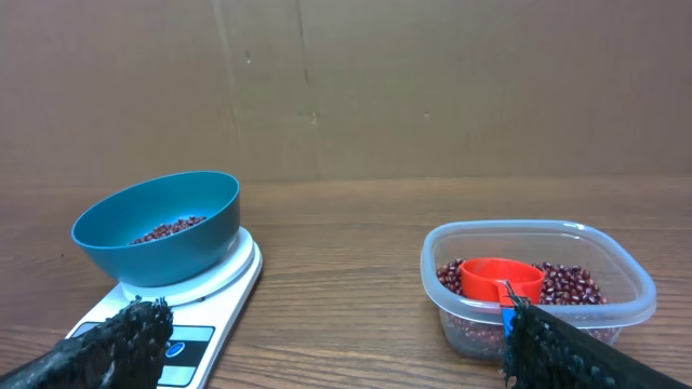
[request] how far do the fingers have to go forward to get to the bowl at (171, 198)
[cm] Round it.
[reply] Something like 33cm.
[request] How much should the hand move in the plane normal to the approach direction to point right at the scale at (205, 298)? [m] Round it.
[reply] The alignment correction needed for the scale at (205, 298) in the gripper's frame is 0.14m left and 0.17m down.
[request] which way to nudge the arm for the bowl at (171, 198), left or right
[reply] Left, no doubt.
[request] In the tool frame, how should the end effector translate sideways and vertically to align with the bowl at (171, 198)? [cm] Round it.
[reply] In gripper coordinates, pointing the fingers straight at the bowl at (171, 198) calls for a shift of 22cm left and 12cm down.
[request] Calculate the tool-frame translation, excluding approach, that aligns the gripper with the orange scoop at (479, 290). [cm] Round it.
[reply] It's 11cm right and 11cm down in the gripper's frame.
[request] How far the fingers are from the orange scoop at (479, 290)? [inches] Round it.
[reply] 8in away.
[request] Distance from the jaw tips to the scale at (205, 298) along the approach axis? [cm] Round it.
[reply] Approximately 20cm.
